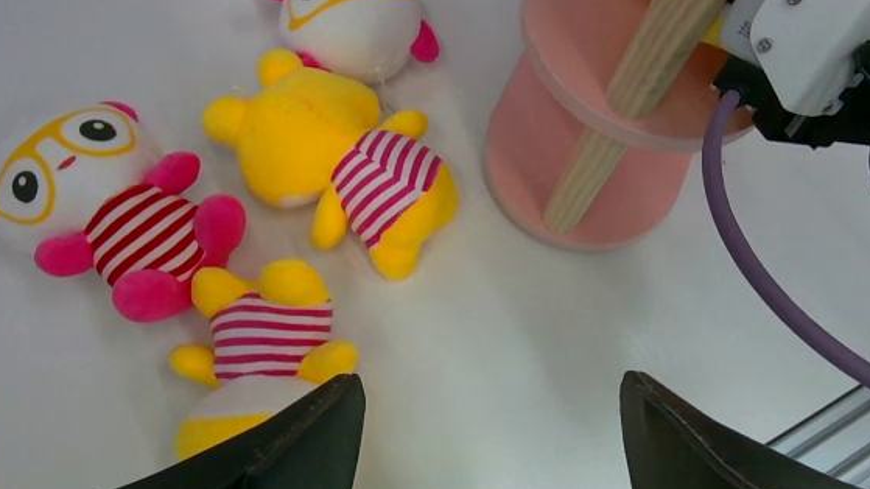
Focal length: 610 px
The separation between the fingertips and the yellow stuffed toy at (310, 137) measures 355mm.
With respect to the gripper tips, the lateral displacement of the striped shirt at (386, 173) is 76mm to the left.
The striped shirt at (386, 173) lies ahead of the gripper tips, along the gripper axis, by 280mm.
